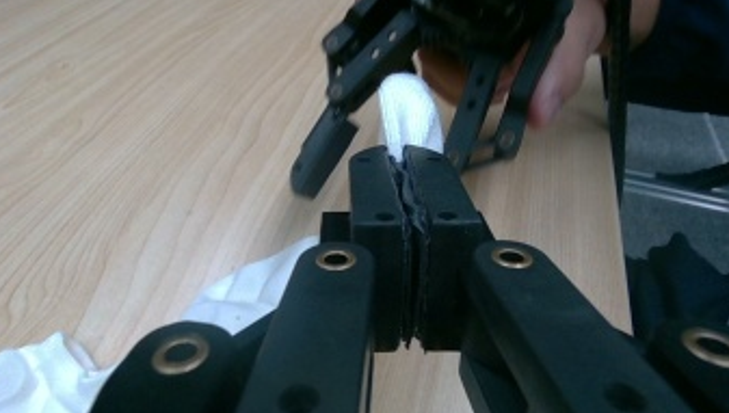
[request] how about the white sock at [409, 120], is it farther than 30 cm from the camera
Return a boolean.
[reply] false
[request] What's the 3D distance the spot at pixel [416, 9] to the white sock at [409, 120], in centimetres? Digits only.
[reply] 9.5
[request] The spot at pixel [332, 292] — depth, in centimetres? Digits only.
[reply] 6.8
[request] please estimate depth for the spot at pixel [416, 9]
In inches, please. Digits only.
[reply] 7.5
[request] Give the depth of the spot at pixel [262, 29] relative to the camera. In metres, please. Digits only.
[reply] 0.421
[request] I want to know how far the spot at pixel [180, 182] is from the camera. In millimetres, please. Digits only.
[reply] 278
